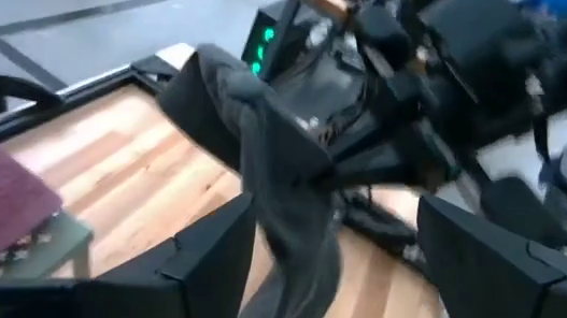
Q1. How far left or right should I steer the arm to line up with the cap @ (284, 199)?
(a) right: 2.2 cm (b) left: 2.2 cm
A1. b

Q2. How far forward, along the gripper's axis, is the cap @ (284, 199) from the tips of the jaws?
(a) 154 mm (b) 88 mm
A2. b

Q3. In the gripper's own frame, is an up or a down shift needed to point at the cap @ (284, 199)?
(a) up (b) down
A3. b

